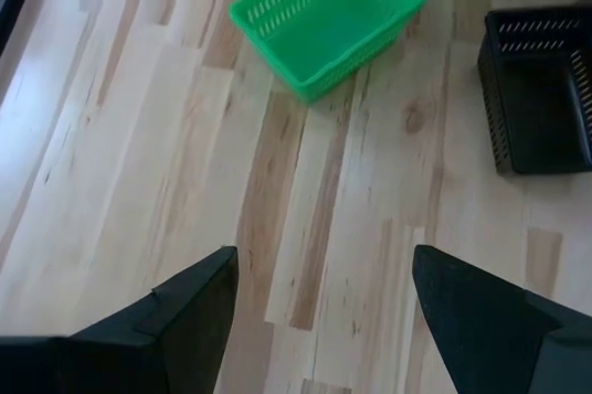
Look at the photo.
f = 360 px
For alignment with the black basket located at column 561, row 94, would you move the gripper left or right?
Right for the black basket located at column 561, row 94.
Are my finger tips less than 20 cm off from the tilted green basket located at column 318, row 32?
No
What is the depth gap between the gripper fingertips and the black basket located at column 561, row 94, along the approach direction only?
The black basket located at column 561, row 94: 282 mm.
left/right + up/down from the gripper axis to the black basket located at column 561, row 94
Move 258 mm right and 35 mm up.
